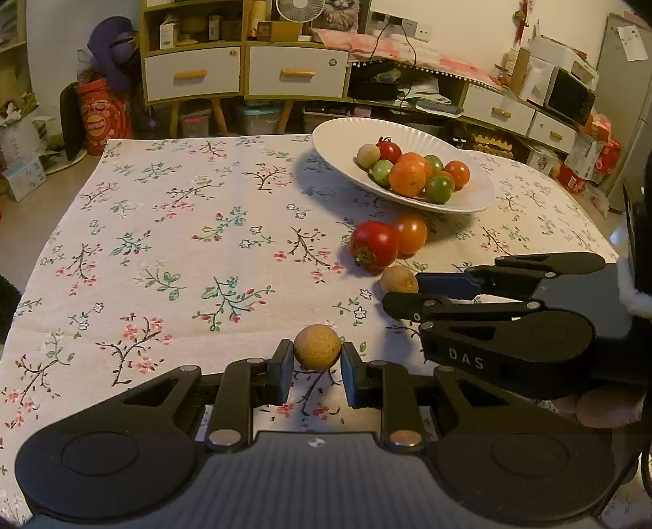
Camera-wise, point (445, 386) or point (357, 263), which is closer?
point (445, 386)
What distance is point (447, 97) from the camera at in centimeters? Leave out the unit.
114.3
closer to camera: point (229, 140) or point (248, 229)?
point (248, 229)
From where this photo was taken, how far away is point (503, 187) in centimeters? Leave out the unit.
39.0
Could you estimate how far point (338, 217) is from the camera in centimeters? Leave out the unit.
27.2
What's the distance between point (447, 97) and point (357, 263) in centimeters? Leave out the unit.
128.8
